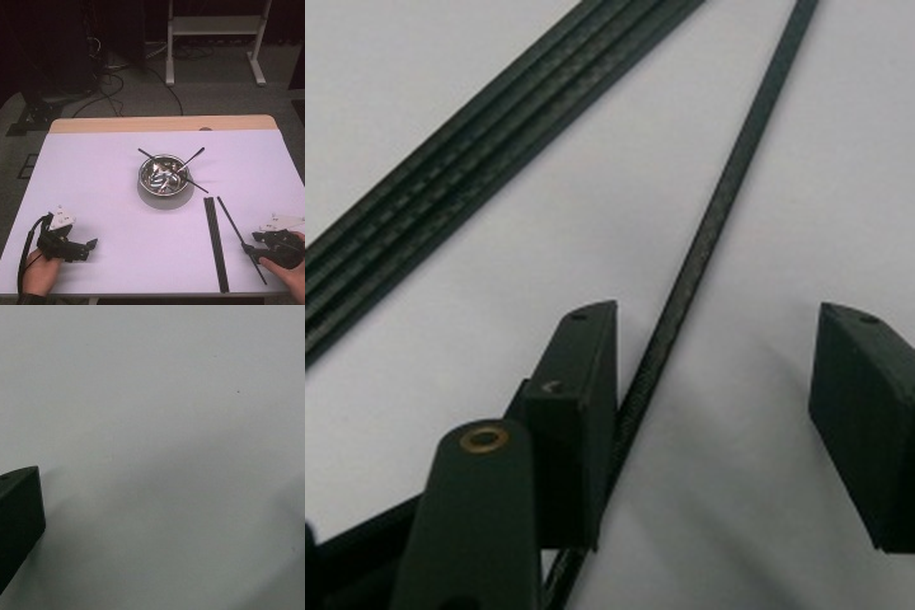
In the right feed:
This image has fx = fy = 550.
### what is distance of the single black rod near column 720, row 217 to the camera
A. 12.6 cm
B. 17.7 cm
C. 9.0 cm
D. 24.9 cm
A

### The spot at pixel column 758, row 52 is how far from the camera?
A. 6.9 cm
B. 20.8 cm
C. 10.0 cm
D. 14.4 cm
D

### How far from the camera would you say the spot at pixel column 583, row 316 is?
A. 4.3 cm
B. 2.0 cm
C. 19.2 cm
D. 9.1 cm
D

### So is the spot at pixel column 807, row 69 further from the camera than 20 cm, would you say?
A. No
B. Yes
A

